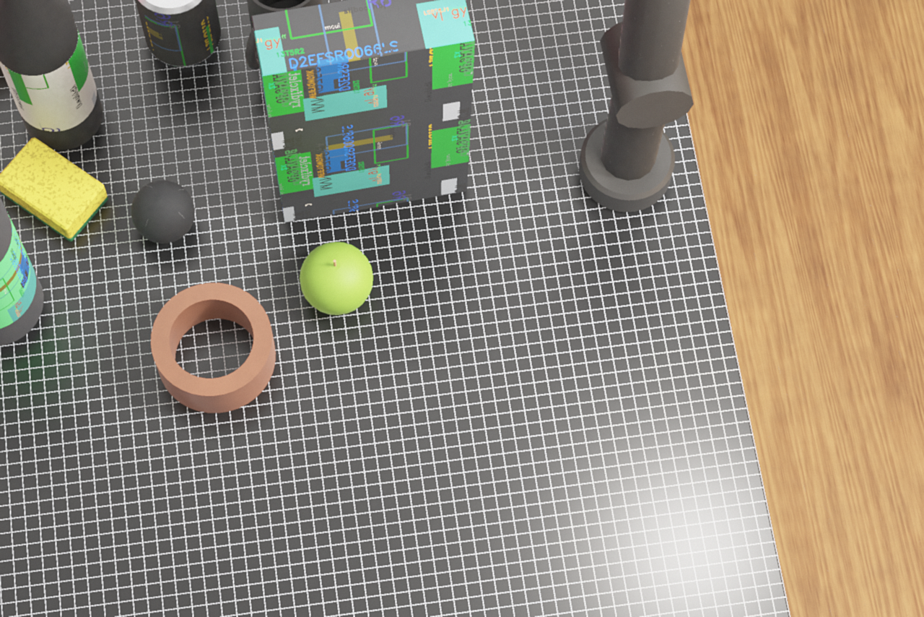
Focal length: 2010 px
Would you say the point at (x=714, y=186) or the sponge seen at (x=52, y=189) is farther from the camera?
The point at (x=714, y=186), I'd say.
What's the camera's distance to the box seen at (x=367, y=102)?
It's 1.71 metres away.
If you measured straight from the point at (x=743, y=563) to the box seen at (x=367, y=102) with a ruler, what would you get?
The distance is about 0.53 metres.
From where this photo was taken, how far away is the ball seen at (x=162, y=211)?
The camera is 1.84 metres from the ball seen at (x=162, y=211).
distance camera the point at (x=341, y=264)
About 1.82 metres from the camera.
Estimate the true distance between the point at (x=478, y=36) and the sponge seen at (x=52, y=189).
Straight line: 0.44 metres.
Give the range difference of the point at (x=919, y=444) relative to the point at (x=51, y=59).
0.98 metres farther.
